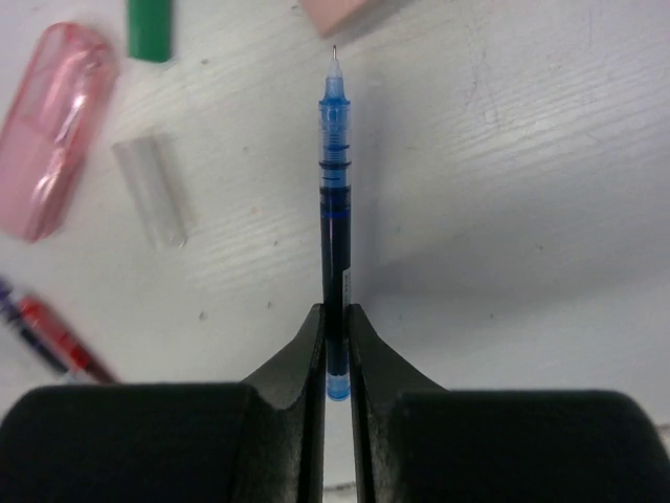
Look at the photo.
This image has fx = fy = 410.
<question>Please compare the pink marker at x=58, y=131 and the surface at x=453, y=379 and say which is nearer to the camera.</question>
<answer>the pink marker at x=58, y=131</answer>
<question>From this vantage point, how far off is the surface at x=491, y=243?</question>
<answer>14.6 cm</answer>
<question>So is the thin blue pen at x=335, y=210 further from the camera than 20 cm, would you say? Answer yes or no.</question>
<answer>no</answer>
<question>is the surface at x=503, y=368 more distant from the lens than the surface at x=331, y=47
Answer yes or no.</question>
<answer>yes</answer>
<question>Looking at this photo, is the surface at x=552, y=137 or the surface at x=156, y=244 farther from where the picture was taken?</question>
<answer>the surface at x=156, y=244</answer>
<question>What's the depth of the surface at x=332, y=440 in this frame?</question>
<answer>19.6 cm</answer>
